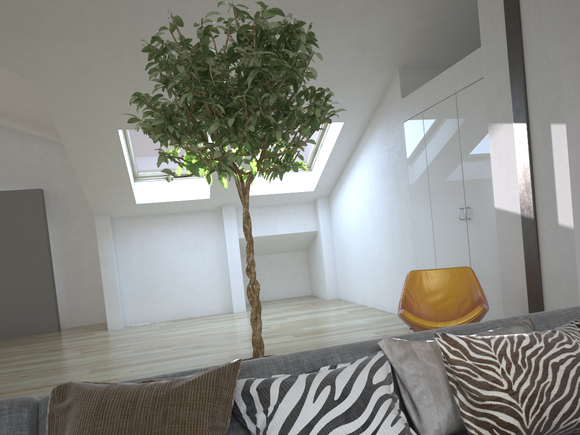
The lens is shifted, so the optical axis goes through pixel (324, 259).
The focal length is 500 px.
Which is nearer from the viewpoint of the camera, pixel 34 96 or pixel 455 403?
pixel 455 403

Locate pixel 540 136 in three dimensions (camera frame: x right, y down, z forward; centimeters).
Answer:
(146, -83, 339)

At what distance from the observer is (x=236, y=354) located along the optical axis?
194 inches

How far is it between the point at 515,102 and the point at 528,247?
1.03 meters

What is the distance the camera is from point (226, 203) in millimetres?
7881

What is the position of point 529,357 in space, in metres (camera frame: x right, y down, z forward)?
(0.61, 0.29, 1.50)

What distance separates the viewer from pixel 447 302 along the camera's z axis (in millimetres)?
4028

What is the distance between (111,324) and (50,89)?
3.72 metres

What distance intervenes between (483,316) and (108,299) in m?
5.80

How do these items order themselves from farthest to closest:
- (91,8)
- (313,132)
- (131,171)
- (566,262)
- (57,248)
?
(57,248), (131,171), (91,8), (566,262), (313,132)

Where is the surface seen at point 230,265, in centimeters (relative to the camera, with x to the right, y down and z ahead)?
(-148, 11, 794)

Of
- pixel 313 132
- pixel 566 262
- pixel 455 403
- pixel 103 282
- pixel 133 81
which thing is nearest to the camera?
pixel 455 403

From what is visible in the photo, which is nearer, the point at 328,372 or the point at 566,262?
the point at 328,372

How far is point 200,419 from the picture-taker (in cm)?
137

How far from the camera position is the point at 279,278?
30.2ft

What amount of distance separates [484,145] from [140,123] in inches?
125

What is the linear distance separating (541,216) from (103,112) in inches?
175

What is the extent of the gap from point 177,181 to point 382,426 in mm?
6702

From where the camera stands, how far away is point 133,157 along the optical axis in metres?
6.85

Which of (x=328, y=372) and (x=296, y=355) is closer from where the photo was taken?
(x=328, y=372)

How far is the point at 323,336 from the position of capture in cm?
539

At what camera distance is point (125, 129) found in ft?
20.4

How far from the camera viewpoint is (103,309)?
8.36 meters
